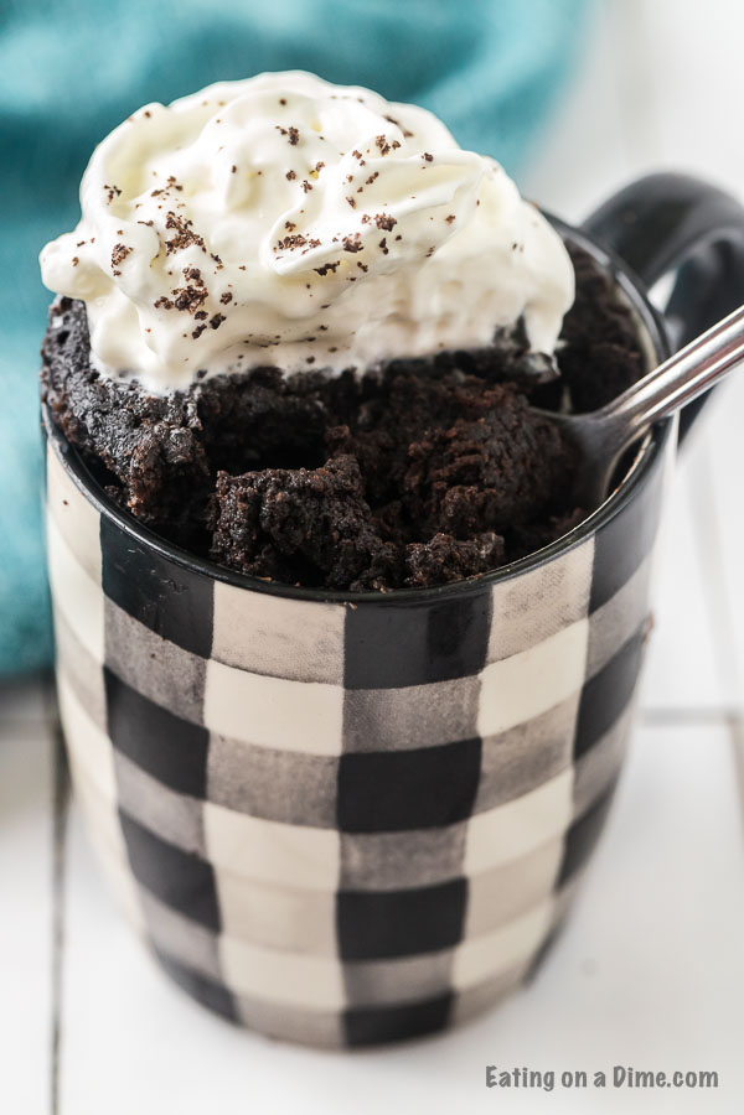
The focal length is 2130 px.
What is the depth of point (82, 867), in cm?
37.7
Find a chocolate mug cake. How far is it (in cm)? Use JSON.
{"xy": [325, 337], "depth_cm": 29.5}
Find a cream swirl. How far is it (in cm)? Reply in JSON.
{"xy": [298, 236], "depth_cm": 28.6}
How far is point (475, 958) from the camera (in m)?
0.332
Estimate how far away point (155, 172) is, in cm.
29.8
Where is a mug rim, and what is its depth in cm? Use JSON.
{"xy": [448, 587], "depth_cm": 27.2}
